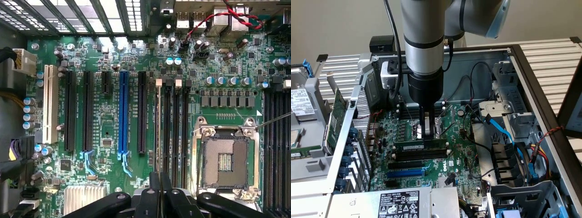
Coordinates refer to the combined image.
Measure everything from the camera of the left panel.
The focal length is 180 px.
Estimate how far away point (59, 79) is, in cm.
20.6
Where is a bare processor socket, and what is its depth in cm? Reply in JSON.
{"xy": [225, 161], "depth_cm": 20.2}
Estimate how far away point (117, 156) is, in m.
0.205
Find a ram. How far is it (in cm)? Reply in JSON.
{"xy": [159, 126], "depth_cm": 19.8}
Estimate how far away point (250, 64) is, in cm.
20.4
